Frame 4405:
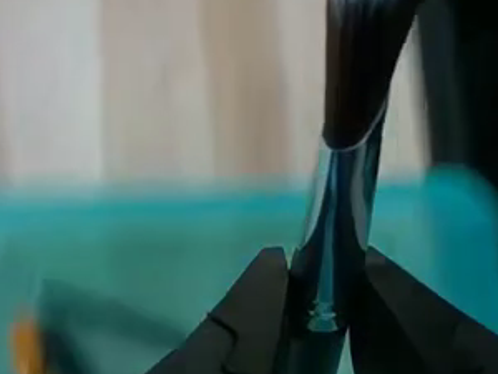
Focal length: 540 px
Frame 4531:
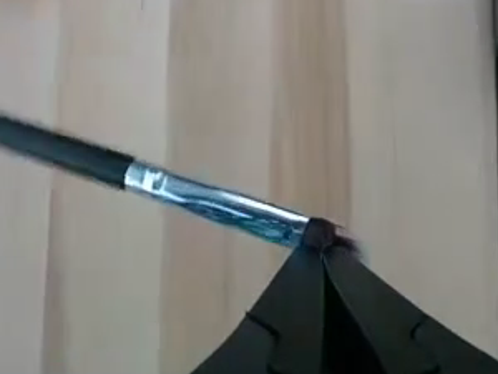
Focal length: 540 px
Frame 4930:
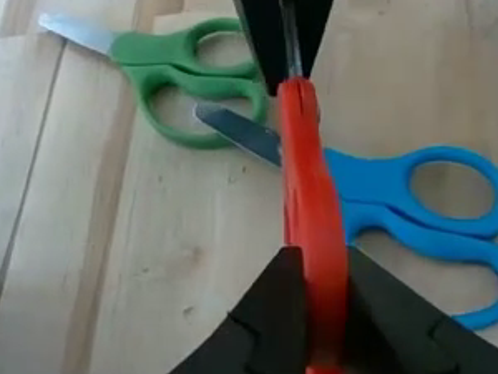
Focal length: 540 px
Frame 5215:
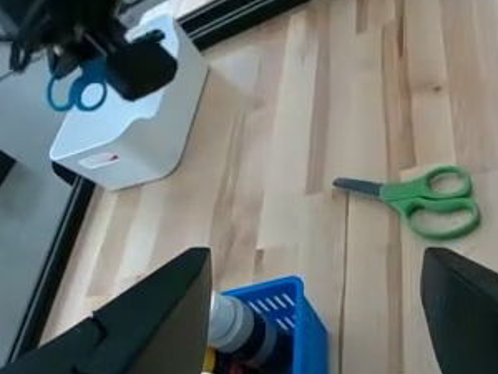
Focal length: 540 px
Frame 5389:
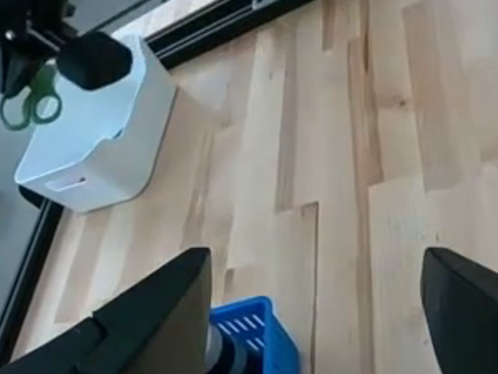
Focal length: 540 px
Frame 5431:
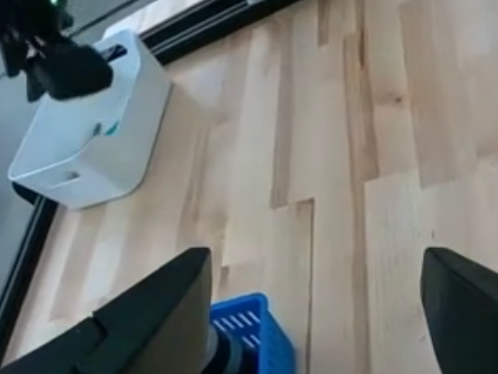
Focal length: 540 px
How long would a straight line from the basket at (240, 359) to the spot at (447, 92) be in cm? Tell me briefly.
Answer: It comes to 25.6 centimetres.
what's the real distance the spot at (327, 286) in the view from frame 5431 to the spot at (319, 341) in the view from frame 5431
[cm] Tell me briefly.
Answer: That's roughly 4.0 centimetres.
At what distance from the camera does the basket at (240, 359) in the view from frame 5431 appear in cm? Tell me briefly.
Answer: I'd estimate 34.7 centimetres.
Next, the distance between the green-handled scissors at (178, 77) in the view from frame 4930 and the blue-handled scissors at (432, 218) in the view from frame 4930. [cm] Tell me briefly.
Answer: Around 11.3 centimetres.
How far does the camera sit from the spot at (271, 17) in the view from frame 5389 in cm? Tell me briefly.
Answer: Roughly 63.4 centimetres from the viewpoint.
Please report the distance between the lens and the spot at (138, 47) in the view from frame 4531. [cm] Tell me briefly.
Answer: 22.6 centimetres.
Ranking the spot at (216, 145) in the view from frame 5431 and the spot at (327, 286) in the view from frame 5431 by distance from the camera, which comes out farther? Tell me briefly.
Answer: Farther: the spot at (216, 145) in the view from frame 5431
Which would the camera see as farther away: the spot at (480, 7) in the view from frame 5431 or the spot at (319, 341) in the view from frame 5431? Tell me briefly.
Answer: I think the spot at (480, 7) in the view from frame 5431.
